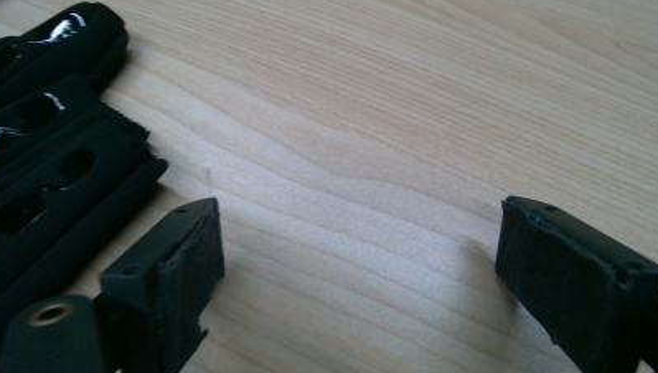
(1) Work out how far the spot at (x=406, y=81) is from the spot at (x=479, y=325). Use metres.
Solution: 0.092
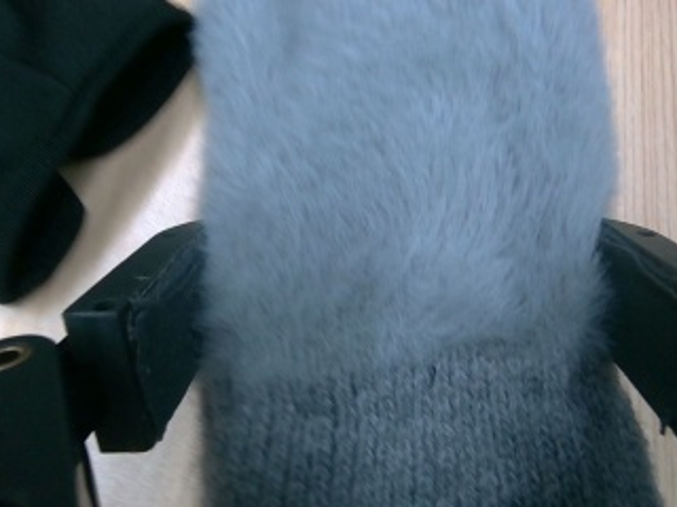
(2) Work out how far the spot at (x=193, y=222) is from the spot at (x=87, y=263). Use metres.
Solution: 0.032
